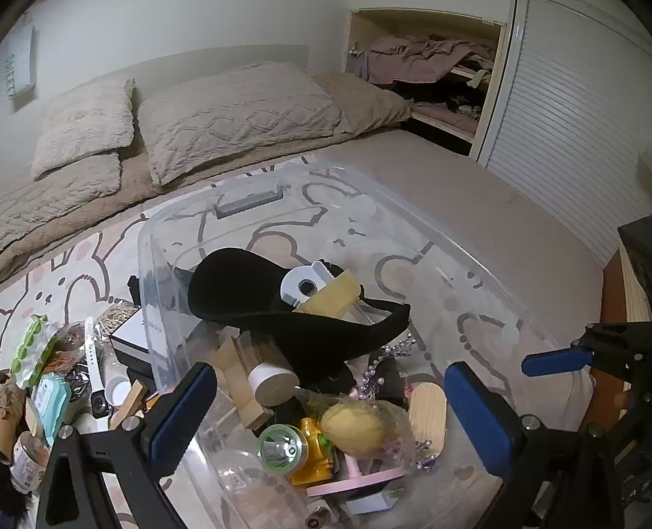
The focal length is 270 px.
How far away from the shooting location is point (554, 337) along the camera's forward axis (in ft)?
1.195

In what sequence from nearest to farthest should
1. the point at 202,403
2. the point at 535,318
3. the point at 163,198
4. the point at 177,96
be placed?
the point at 202,403
the point at 535,318
the point at 163,198
the point at 177,96

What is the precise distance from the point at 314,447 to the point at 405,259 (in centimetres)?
38.0

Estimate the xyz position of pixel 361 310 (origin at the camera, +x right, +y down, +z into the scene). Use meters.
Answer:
(0.050, 0.064, 0.372)

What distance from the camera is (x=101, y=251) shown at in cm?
47.4

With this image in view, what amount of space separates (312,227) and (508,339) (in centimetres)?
43.6

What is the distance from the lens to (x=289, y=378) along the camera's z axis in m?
0.246

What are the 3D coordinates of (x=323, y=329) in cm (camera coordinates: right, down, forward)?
(-0.2, 5.9, 24.2)

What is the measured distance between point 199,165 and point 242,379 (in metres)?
0.653

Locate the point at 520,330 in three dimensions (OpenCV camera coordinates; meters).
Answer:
(0.346, 0.109, 0.384)

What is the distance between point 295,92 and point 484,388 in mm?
1022

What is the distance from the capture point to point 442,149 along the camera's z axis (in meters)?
0.955

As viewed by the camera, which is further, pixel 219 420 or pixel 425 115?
pixel 425 115

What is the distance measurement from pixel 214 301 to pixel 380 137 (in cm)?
95.8

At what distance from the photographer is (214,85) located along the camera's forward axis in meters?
0.755

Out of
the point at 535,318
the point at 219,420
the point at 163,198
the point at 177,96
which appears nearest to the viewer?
the point at 219,420

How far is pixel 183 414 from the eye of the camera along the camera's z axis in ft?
0.237

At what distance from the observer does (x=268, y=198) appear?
0.329 metres

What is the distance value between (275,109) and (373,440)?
91.4 cm

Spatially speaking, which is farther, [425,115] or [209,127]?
[425,115]

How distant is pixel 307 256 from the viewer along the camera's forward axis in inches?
19.66

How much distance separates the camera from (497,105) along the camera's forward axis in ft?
2.342

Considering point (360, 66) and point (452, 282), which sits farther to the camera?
point (360, 66)
